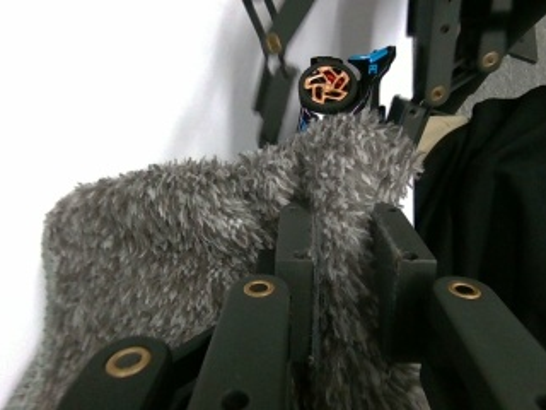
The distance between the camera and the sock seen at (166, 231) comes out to 11.1 cm.
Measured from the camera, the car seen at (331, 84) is 13.6 cm away.
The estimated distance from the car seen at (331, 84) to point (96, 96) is 11.8 cm.
